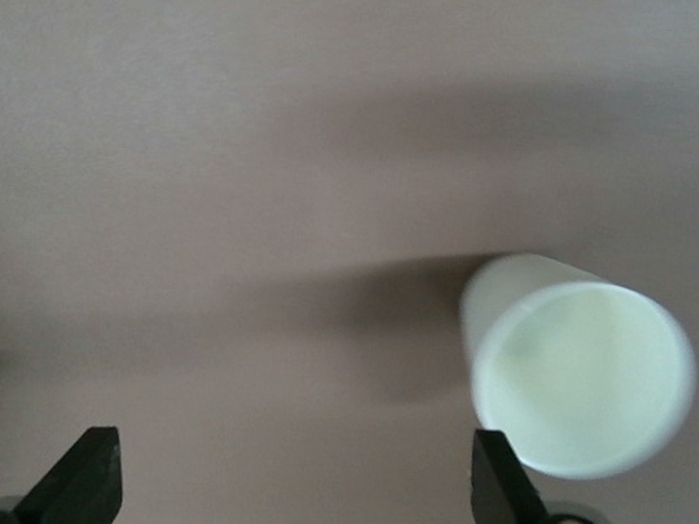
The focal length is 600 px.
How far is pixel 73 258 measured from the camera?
0.953 ft

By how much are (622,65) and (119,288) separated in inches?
10.39

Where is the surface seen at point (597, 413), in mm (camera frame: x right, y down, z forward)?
(103, 63, 252)

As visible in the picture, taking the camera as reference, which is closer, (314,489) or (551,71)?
(551,71)

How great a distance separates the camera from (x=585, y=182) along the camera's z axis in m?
0.29

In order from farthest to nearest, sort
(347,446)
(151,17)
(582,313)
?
(347,446) > (582,313) > (151,17)

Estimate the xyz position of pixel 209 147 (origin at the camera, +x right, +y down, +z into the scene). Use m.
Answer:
(-0.066, -0.054, 0.279)

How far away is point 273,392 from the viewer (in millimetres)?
313

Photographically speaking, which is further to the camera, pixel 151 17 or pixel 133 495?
pixel 133 495

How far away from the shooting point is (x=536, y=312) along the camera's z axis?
303mm

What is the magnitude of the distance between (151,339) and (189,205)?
0.07 m

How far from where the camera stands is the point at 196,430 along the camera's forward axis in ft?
1.04

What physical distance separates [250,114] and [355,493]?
20.9 cm

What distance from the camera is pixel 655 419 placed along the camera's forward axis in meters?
0.23

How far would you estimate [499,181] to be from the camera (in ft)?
0.94

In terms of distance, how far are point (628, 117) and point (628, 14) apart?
47 millimetres

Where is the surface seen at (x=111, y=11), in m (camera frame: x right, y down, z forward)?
(-0.107, -0.113, 0.261)

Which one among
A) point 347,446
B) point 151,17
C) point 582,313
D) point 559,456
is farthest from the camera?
point 347,446

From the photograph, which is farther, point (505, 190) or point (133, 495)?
point (133, 495)

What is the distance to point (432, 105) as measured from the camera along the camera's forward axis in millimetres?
277

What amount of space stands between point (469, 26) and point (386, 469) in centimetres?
22.9

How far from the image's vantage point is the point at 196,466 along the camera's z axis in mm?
323

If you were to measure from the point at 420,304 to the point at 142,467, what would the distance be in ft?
0.57
